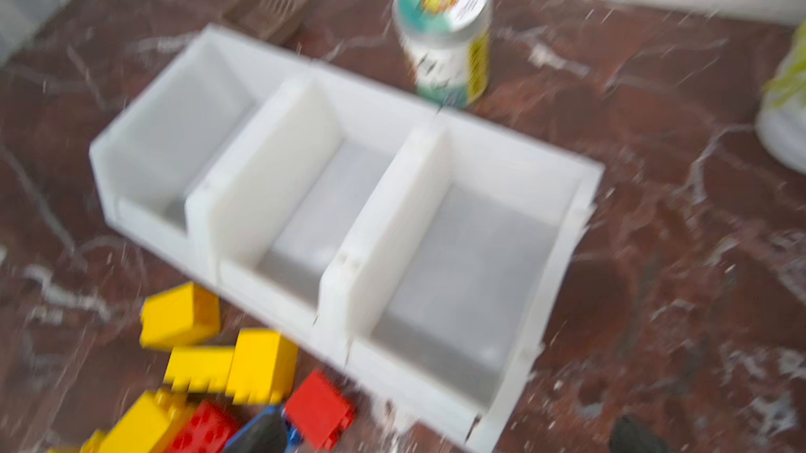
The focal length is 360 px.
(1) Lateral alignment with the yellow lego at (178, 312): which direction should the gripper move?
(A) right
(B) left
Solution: (B) left
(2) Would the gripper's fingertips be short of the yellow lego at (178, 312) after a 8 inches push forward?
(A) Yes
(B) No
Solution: (B) No
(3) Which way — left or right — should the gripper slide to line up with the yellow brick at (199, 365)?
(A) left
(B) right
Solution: (A) left
